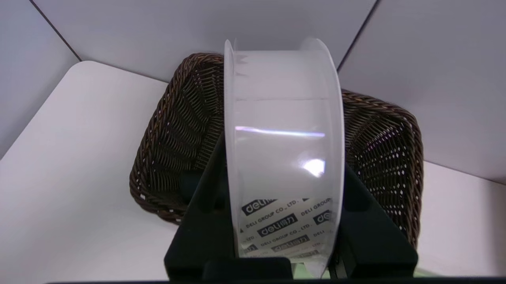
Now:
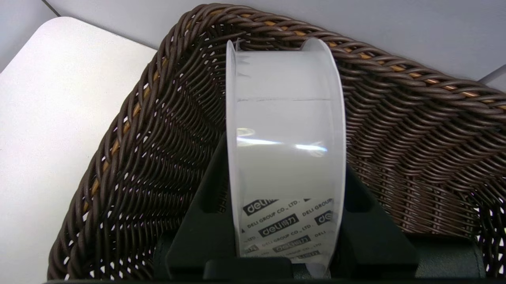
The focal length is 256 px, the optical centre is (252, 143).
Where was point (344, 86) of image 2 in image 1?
hidden
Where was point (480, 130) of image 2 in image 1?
hidden
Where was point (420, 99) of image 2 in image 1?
hidden
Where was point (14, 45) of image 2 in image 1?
[54, 82]
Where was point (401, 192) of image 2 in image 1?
hidden
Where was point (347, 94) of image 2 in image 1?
hidden
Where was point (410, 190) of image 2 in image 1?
hidden
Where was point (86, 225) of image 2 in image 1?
[146, 164]
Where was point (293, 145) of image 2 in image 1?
moved
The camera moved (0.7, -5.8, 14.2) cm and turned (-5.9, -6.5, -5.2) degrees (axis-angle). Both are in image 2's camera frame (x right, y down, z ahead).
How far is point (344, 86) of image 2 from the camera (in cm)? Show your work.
In image 1: hidden, so can't triangulate
Depth by eye ≈ 17.2 cm
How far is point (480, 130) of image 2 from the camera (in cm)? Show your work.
In image 1: hidden, so can't triangulate
Depth by eye ≈ 15.8 cm
